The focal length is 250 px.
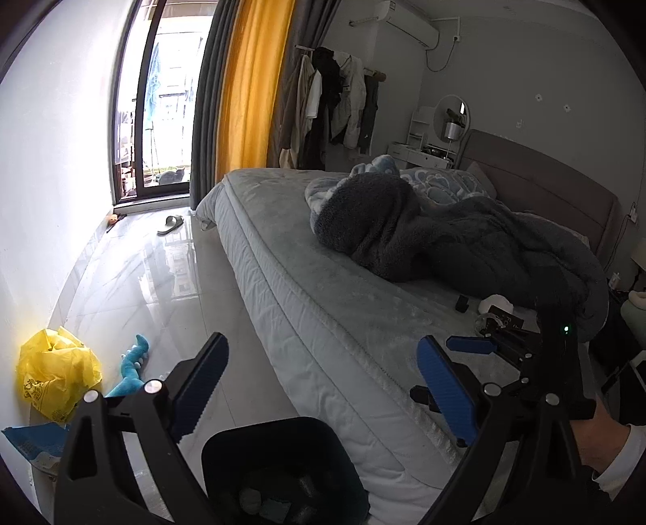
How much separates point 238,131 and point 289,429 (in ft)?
5.98

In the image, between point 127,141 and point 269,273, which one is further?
point 127,141

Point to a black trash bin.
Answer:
[283,469]

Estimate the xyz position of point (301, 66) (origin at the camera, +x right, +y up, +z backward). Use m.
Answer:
(-0.134, 1.402, -1.314)

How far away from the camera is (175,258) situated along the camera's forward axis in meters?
1.15

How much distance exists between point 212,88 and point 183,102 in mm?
451

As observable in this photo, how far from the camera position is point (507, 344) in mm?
186

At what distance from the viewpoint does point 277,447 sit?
337 mm

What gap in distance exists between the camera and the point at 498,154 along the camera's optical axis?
1566 millimetres

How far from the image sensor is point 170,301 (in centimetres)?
89.8

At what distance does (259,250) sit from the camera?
0.58 m

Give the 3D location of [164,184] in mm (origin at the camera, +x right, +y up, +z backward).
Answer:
(-1395, 737, -1803)

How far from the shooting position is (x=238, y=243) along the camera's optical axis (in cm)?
71.5

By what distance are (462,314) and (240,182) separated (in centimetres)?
89.0

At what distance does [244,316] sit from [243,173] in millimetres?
611

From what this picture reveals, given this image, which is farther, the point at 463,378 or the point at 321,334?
the point at 321,334

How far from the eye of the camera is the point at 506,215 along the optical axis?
560 millimetres

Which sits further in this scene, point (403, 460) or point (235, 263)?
point (235, 263)
